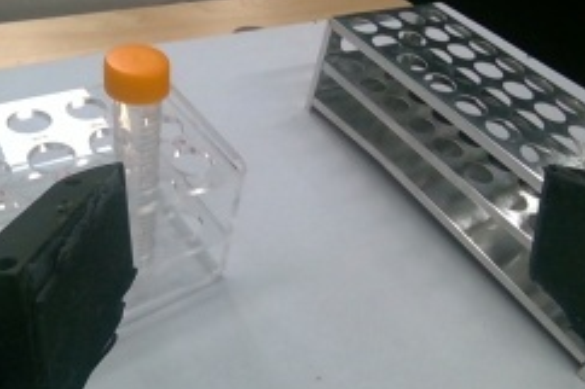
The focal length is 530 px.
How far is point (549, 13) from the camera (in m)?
1.101
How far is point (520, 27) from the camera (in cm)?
116.8
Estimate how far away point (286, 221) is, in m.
0.301
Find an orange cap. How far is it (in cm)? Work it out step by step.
Location: (136, 66)
Endpoints: (105, 74), (168, 74)
Apparent span = 168 - 105 = 63 px
Physical span: about 2.0 cm
Distance from the camera = focal length * physical span / apparent span = 530 * 2.0 / 63 = 16.8 cm
